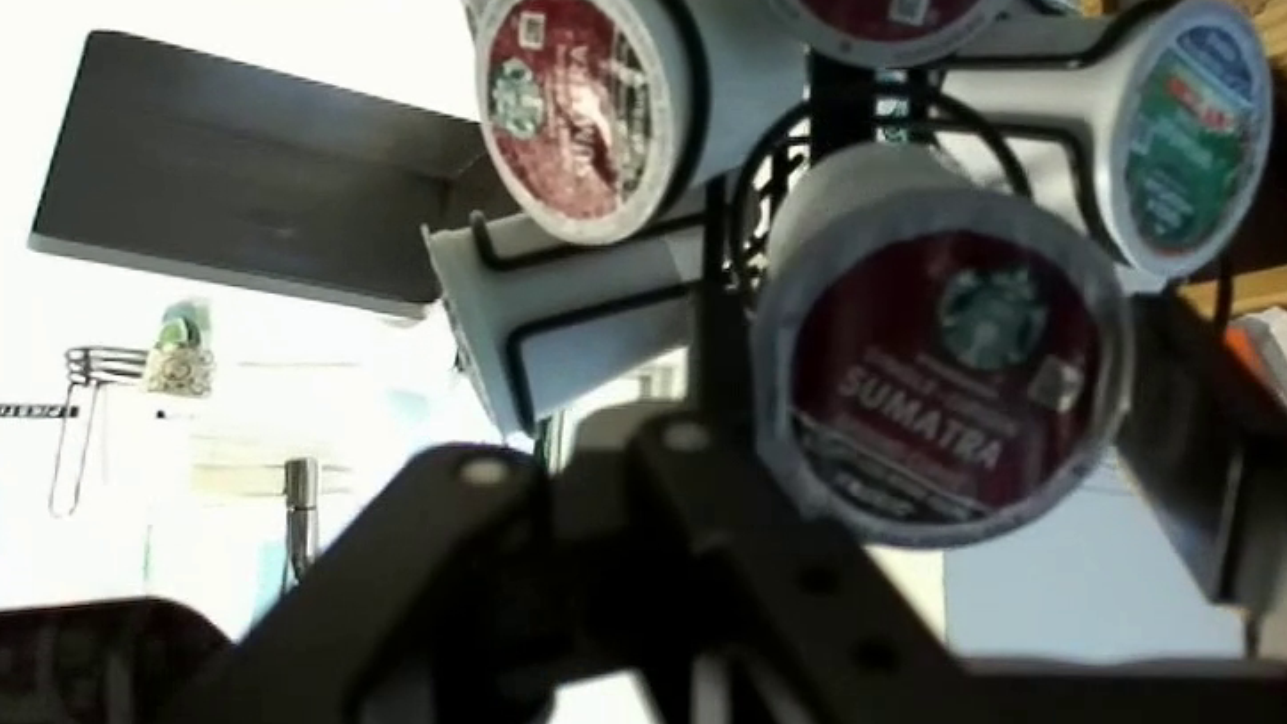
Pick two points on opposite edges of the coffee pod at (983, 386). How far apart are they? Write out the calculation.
True size ~ 4.7 cm
Endpoints: (759, 288), (1109, 442)
Size in pixels = sqrt((1109 - 759)**2 + (442 - 288)**2) = 382 px
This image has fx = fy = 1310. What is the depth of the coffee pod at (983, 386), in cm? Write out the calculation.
Depth = focal length * true size / size in pixels = 1310 * 4.7 / 382 = 16.1 cm
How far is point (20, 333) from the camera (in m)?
1.616
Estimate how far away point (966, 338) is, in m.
0.157
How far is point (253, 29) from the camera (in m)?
0.815
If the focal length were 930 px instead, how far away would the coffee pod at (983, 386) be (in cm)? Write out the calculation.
Depth = focal length * true size / size in pixels = 930 * 4.7 / 382 = 11.4 cm
